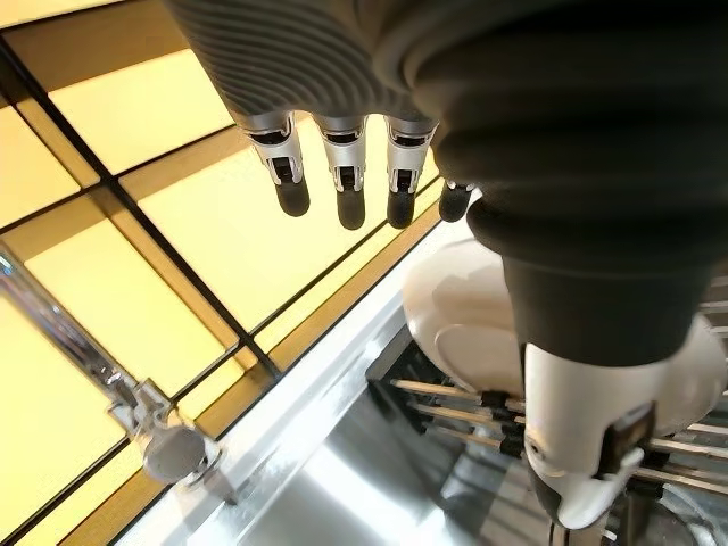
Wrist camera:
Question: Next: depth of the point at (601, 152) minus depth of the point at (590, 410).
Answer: approximately -0.032 m

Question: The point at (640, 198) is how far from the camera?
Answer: approximately 0.052 m

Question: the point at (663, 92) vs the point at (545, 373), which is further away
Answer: the point at (545, 373)

